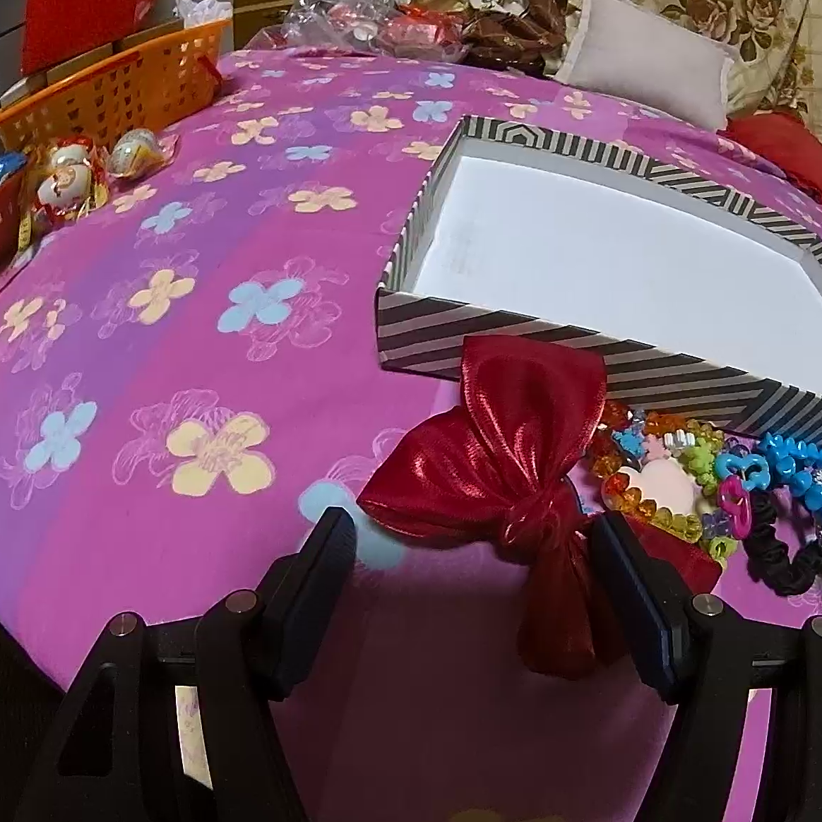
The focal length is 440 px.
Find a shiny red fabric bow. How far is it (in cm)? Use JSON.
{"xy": [483, 469], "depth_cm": 12.0}
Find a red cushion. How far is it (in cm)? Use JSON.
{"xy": [777, 138], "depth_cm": 60.1}
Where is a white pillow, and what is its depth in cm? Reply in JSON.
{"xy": [632, 70], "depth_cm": 68.0}
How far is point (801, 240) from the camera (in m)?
0.29
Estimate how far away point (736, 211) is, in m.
0.29
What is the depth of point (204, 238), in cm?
20.1
